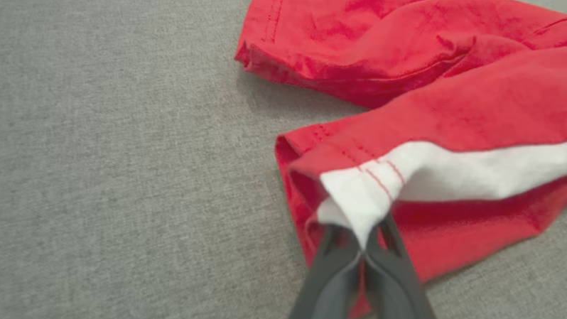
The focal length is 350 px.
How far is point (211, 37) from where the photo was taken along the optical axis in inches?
8.45

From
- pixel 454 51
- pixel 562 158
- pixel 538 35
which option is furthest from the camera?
pixel 538 35

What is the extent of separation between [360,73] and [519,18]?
112mm

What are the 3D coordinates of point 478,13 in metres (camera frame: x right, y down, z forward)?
(0.109, -0.083, 0.183)

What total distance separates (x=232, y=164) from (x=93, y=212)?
51mm

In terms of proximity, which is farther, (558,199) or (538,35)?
(538,35)

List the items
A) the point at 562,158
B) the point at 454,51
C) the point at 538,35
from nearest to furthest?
the point at 562,158 → the point at 454,51 → the point at 538,35

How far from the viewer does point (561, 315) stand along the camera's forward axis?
10.8cm

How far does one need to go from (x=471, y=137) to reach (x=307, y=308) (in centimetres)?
8.4

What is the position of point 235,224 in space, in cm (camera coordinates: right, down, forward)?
(-1.7, 2.4, 13.1)

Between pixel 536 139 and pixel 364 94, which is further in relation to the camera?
pixel 364 94

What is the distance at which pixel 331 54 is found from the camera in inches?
7.94

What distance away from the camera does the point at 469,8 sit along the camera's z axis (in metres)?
0.18

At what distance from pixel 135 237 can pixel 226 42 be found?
0.416 feet

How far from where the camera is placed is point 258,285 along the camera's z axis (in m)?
0.12

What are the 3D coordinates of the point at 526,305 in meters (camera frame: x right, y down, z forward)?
(0.090, 0.055, 0.110)

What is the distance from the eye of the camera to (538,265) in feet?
0.39

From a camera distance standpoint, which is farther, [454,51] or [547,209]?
[454,51]

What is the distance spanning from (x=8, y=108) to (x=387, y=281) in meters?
0.18

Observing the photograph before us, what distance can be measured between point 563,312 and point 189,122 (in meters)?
0.17

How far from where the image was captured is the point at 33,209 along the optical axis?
135mm

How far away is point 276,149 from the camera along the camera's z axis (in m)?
0.14

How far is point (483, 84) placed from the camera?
0.12 m
